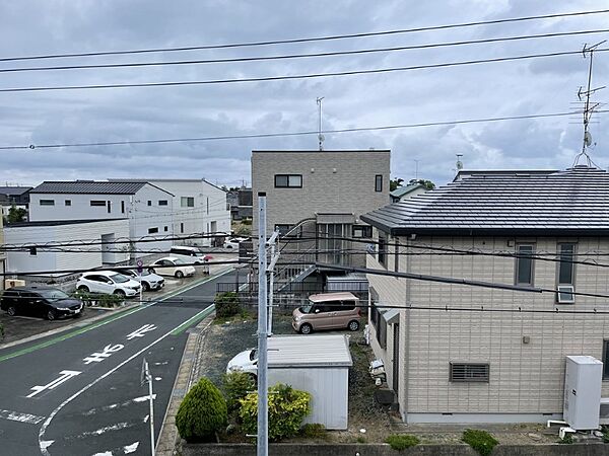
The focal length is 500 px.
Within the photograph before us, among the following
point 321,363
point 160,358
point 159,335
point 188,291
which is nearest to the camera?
point 321,363

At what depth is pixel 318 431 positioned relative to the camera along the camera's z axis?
10297mm

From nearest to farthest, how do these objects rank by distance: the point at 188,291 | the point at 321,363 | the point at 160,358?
the point at 321,363 < the point at 160,358 < the point at 188,291

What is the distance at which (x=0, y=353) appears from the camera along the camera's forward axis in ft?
53.6

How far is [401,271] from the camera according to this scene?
11203 mm

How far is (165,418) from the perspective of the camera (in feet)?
37.3

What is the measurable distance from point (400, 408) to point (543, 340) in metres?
3.46

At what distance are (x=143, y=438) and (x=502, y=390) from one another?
25.4 feet

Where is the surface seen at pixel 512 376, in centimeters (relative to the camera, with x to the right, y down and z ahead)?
(450, 322, 1077)

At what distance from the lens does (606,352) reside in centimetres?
1086

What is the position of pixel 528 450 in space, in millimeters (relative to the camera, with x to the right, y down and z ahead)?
(4284, 4264, 9508)

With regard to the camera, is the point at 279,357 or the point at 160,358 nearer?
the point at 279,357

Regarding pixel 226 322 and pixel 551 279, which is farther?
pixel 226 322

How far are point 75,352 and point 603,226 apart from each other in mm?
15695

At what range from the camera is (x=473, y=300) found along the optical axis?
10781 millimetres

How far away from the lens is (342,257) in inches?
920

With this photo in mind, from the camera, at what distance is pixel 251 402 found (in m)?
9.96

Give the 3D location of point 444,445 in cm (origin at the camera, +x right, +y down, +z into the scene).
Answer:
(270, 422, 962)

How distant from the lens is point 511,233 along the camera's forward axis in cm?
1041

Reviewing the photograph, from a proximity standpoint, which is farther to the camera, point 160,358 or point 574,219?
point 160,358

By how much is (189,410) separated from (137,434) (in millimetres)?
1944

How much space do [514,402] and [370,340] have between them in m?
5.89

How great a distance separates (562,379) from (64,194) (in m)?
36.0
